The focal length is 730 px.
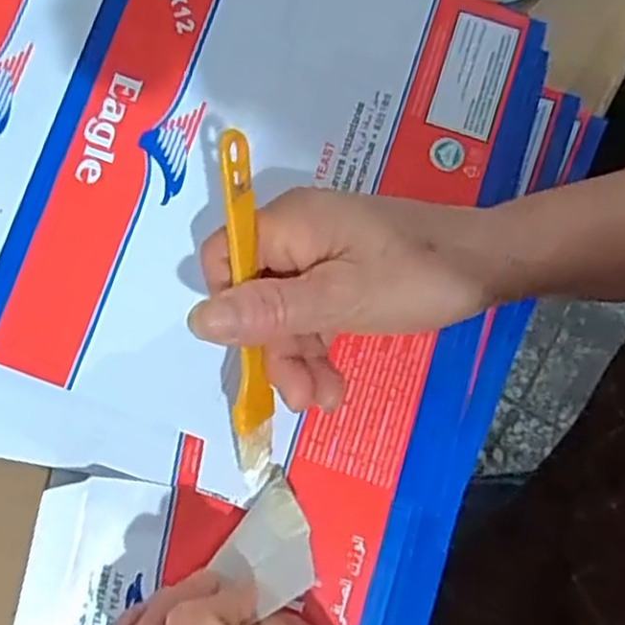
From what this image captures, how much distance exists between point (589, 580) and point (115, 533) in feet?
0.872

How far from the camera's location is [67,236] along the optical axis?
321 millimetres

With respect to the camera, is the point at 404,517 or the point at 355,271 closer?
the point at 355,271

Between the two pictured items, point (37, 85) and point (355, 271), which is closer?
point (355, 271)

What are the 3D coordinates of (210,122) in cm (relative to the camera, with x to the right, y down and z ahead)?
(-4.8, -8.9, 32.9)

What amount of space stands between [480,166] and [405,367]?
99 mm

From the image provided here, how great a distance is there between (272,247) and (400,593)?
0.166 m

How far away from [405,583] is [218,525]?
3.42 inches

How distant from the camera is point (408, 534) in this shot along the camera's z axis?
33.7cm

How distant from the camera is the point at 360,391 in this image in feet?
1.063

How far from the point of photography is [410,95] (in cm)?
34.0

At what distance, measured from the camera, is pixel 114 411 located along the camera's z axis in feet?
1.032

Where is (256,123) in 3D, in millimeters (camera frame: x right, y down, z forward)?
(-26, -89, 332)

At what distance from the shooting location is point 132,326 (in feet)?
1.053

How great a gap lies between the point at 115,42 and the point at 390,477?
232 mm

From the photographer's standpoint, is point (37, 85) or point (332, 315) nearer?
point (332, 315)

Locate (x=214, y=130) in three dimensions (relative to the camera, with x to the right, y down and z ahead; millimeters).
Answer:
(-46, -85, 330)

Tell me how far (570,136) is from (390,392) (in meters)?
0.174

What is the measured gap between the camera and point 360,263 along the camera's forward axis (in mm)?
258

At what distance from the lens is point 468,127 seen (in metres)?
0.342

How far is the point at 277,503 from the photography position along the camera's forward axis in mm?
295
